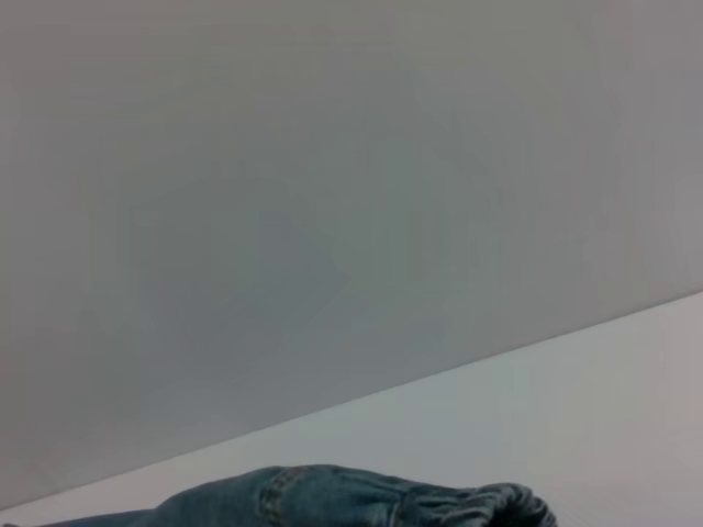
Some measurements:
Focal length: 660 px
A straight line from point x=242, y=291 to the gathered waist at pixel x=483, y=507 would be 24 cm long.
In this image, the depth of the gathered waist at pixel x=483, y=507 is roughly 21 cm.
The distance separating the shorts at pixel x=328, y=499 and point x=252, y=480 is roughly 4 cm.
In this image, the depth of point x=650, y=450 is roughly 28 cm.
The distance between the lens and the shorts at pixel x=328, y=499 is 25 cm.
